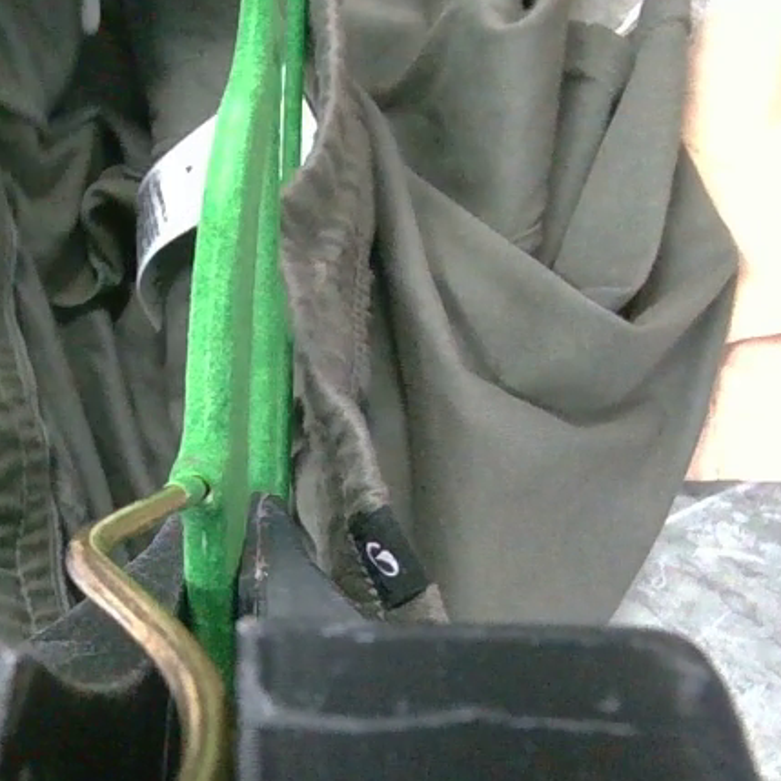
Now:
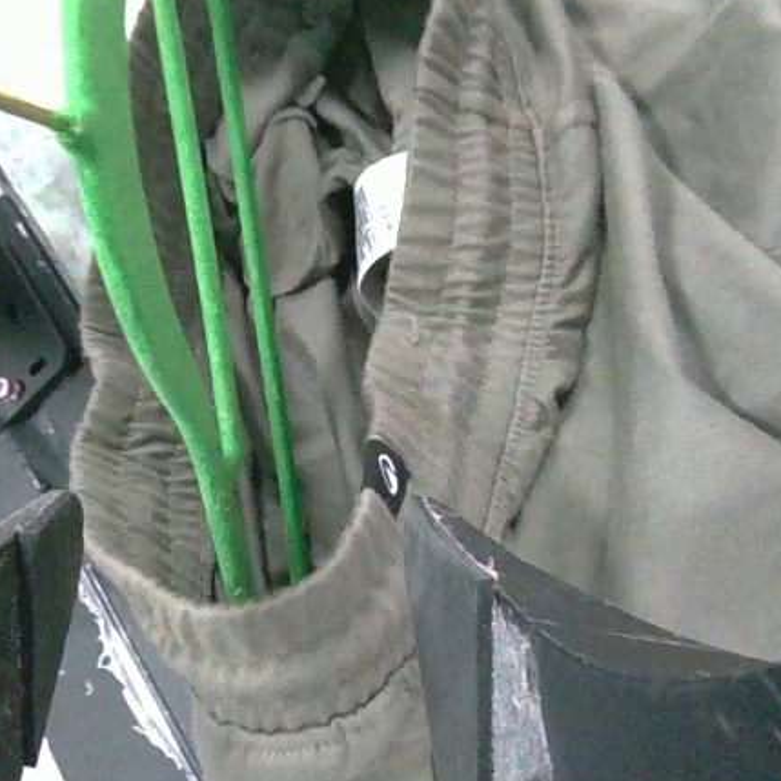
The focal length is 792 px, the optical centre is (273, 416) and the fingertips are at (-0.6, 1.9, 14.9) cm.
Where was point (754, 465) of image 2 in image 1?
[535, 439]
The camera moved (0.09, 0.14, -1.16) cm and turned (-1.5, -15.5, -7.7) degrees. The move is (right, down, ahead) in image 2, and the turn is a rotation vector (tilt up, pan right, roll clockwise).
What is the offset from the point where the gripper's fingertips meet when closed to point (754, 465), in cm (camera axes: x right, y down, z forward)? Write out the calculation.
Same point in image 1: (535, 439)
Lens distortion: too large to triangulate
Depth ≈ 19.8 cm
Right of the camera ≈ 12.2 cm
Down from the camera ≈ 1.2 cm
Offset = (right, down, depth) - fingertips = (12.2, 1.2, 19.8) - (-0.6, 1.9, 14.9) = (12.8, -0.7, 4.9) cm
Would closing now pinch that exact spot? no
